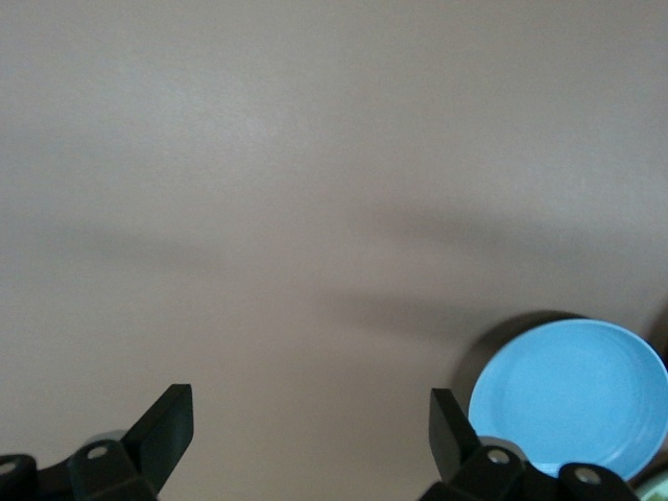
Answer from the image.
Question: Compute the distance from the fingertips to the blue plate at (574, 390). In centimetres, please. Don't use digits.
Answer: Thirty-six centimetres.

